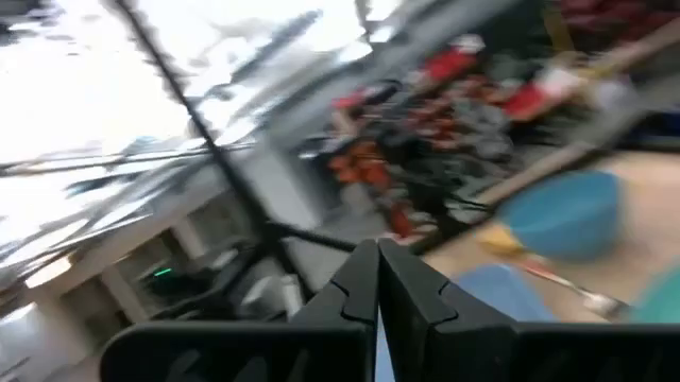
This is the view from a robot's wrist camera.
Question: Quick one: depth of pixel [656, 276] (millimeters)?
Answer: 344 mm

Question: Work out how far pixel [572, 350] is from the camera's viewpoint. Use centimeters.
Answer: 3.5 cm

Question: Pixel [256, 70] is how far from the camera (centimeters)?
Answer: 415.4 cm

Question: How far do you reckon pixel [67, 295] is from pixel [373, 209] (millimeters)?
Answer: 4568 mm

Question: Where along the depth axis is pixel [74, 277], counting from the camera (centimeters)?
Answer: 462.4 cm

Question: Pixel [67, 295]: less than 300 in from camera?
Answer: yes

